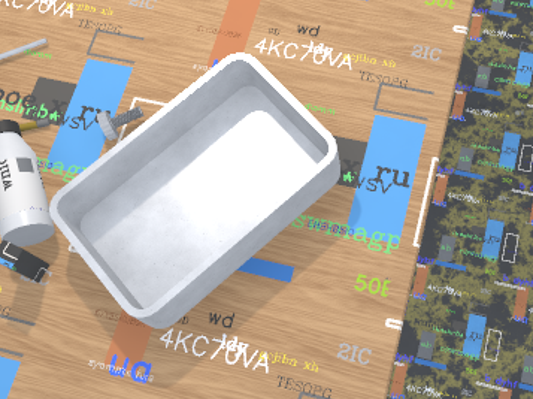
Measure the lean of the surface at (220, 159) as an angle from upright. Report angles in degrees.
90
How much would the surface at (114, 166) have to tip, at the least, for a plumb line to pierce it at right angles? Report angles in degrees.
89
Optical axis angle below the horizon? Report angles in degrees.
68
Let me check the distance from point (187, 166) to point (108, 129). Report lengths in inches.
3
